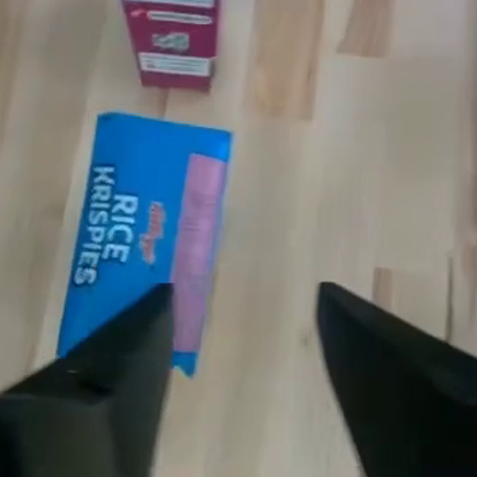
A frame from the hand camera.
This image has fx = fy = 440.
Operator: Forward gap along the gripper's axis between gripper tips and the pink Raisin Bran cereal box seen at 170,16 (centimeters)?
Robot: 11.5 cm.
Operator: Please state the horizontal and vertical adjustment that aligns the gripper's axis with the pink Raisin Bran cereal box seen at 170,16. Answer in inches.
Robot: Left 1.2 in; up 3.0 in.
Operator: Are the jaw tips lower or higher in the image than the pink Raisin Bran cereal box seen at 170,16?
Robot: Lower.
